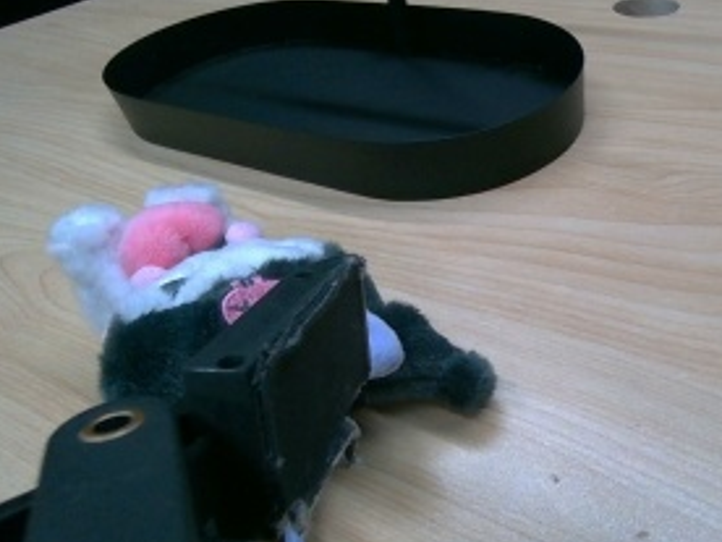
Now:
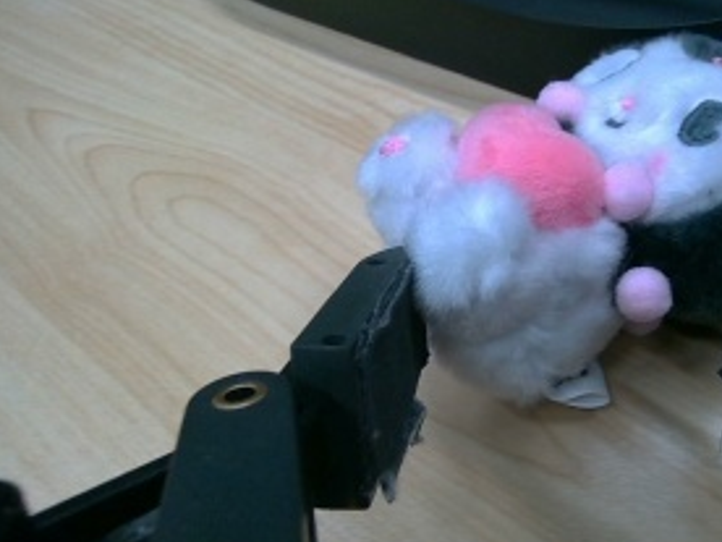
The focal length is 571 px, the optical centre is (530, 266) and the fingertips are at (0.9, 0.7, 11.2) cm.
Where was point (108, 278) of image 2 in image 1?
[19, 341]
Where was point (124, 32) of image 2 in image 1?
[38, 171]
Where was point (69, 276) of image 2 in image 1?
out of view
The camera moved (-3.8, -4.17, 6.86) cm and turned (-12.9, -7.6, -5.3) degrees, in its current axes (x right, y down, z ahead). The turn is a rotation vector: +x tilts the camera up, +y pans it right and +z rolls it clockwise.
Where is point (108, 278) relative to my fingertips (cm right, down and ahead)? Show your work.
In image 1: (19, 341)
Lens distortion: small
With the camera's turn undone = (19, 341) rotated by (12.9, 7.6, 5.3) degrees = (141, 171)
Parallax in y = 171 − 278 = -107 px
Pixels from centre = 171 − 266 = -95 px
Depth = (focal length × move down − pixels from centre × move ahead) / parallax = (571 × (-4.17) − (-95) × 6.86) / (-107) = (-2381.07 − (-651.7)) / (-107) = -1729.37 / (-107) = 16.2 cm
Right of the camera = (x − centre x) × depth / focal length = (108 − 530) × 16.2 / 571 = -12.0 cm
Down from the camera = (y − centre y) × depth / focal length = (278 − 266) × 16.2 / 571 = 0.3 cm
From the fingertips = (right, down, depth) − fingertips = (-12.0, 0.3, 16.2) − (0.9, 0.7, 11.2) = (-12.9, -0.4, 5.0) cm
Between the fingers? no
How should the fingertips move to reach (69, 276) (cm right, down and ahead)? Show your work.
In image 1: out of view, so can't triangulate
Depth by eye ≈ 16.4 cm
Right of the camera ≈ -13.4 cm
Down from the camera ≈ 0.3 cm
From the fingertips = (right, down, depth) − fingertips = (-13.4, 0.3, 16.4) − (0.9, 0.7, 11.2) = (-14.3, -0.4, 5.2) cm
Between the fingers? no
